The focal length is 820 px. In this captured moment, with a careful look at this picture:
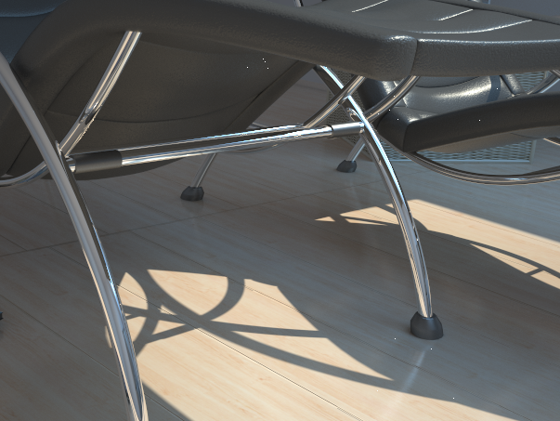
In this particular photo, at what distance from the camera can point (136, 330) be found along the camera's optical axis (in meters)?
1.75

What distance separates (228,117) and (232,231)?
0.54 metres

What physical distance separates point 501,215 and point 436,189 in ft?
1.11

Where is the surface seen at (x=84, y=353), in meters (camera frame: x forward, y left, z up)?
(1.63, 0.39, -0.28)

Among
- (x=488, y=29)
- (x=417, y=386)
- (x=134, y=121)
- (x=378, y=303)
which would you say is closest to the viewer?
(x=488, y=29)

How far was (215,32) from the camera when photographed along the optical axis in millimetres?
1100

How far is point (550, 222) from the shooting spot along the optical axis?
2.74 meters

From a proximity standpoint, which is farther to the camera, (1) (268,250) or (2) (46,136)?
(1) (268,250)

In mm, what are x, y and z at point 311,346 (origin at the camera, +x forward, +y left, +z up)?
(1727, -67, -287)

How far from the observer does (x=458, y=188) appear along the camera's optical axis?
10.2 ft

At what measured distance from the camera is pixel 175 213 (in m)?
2.57

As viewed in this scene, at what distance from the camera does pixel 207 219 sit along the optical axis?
252cm

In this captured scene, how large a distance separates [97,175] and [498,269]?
3.63 ft

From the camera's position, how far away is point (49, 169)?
4.42ft

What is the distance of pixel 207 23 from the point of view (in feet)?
3.62

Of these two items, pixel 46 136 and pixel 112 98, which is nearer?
pixel 46 136

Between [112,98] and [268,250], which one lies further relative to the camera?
[268,250]

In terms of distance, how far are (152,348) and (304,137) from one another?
21.1 inches

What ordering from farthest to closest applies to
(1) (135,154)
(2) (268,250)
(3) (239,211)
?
(3) (239,211) → (2) (268,250) → (1) (135,154)

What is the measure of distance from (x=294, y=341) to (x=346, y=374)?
172 mm

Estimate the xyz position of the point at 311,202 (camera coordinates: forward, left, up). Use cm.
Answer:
(278, -11, 3)

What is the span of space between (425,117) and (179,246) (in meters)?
0.75

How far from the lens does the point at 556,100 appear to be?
1.78m
